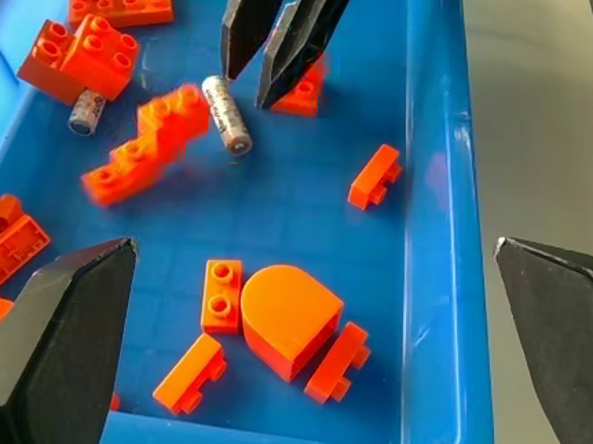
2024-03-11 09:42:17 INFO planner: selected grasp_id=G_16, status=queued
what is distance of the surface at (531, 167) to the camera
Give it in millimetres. 272 millimetres.
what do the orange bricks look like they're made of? hard plastic
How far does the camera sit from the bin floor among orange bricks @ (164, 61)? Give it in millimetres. Approximately 294 millimetres.
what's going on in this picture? a blue bin with orange toy bricks and a couple of battery-like cylinders in it, with dark gripper fingers reaching in from the edges.
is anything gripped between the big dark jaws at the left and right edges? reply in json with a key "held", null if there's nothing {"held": null}
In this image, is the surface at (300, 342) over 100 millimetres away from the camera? Yes
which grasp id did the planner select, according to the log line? G_16
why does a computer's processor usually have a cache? it keeps often-used data close by so the processor doesn't have to wait on slower main memory.
